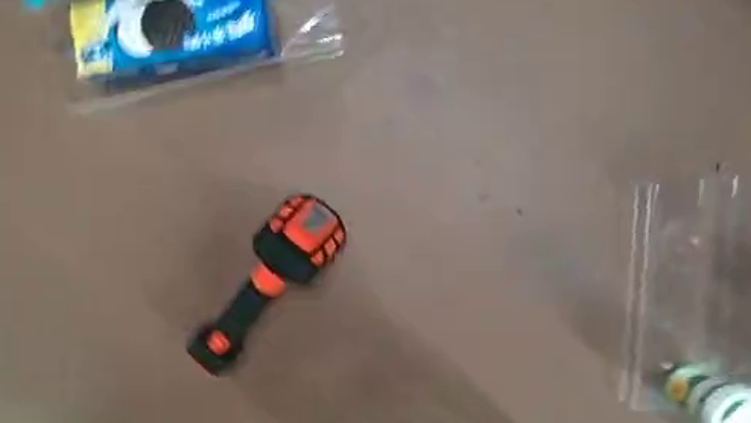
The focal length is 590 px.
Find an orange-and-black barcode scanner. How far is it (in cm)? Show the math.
Pixel: (301, 238)
Edges: (191, 352), (330, 208)
Size in pixels = √((330 − 191)² + (352 − 208)²) = 200 px
Real size ≈ 19.8 cm
Depth = focal length × real size ÷ size in pixels = 590 × 19.8 ÷ 200 = 58.4 cm
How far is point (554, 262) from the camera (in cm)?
59.3
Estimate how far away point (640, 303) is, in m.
0.59
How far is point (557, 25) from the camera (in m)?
0.56
